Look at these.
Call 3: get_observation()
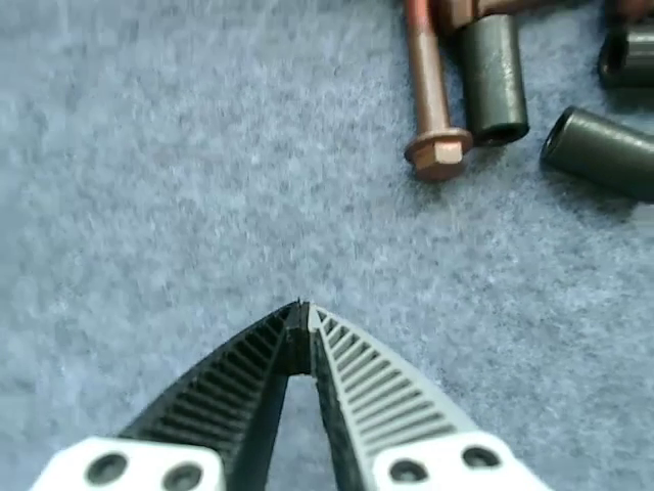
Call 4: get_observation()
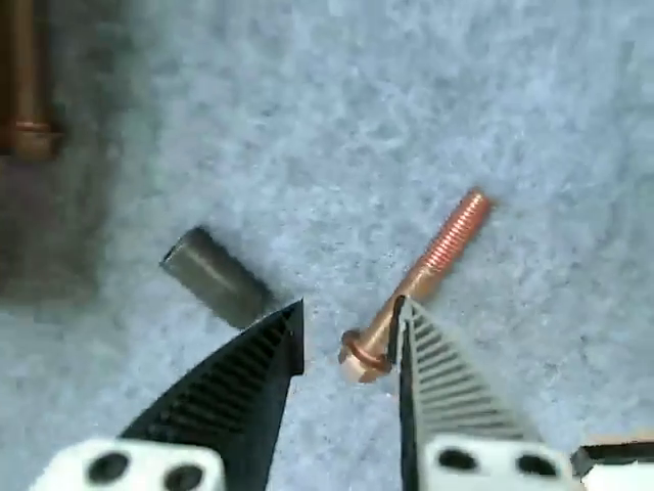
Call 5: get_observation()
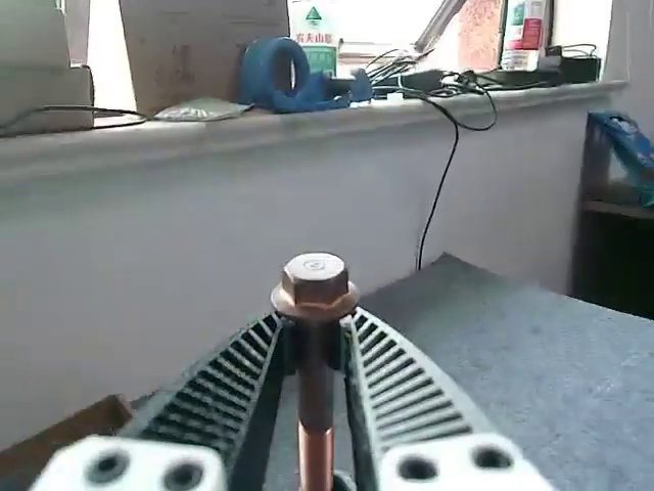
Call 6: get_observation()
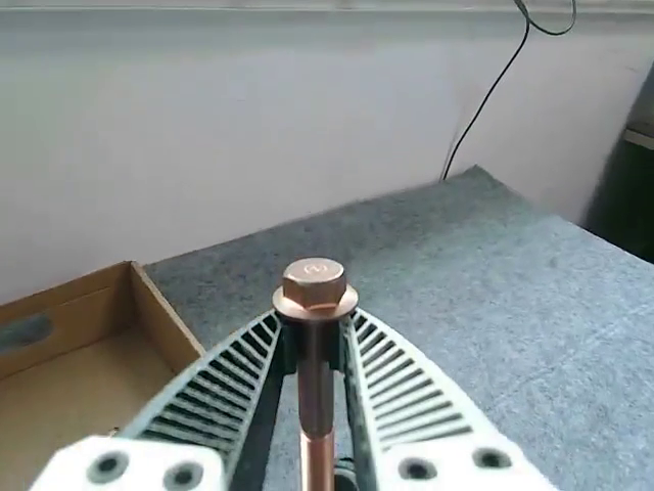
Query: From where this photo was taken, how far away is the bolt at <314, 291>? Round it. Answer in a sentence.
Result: Seen from the camera, the bolt at <314, 291> lies at a depth of 0.11 m.
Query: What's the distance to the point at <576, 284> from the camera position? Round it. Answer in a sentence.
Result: The distance between the lens and the point at <576, 284> is 0.43 m.
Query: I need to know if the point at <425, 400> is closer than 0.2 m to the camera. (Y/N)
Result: Y.
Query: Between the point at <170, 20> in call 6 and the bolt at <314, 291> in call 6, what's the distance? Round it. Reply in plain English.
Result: Straight-line distance, the point at <170, 20> in call 6 to the bolt at <314, 291> in call 6: 0.27 m.
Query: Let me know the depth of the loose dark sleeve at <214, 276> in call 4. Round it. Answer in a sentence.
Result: The image puts the loose dark sleeve at <214, 276> in call 4 at a depth of 0.14 m.
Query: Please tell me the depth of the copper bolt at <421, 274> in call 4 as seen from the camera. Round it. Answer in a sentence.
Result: The distance from the camera to the copper bolt at <421, 274> in call 4 is 0.15 m.
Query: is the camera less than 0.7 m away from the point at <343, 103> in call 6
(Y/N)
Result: Y.
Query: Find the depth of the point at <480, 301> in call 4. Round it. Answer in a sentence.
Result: From the lens, the point at <480, 301> in call 4 is about 0.15 m away.
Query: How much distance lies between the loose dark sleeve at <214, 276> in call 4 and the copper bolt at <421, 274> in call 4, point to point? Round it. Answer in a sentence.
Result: Measured point to point, the loose dark sleeve at <214, 276> in call 4 and the copper bolt at <421, 274> in call 4 are 0.06 m apart.
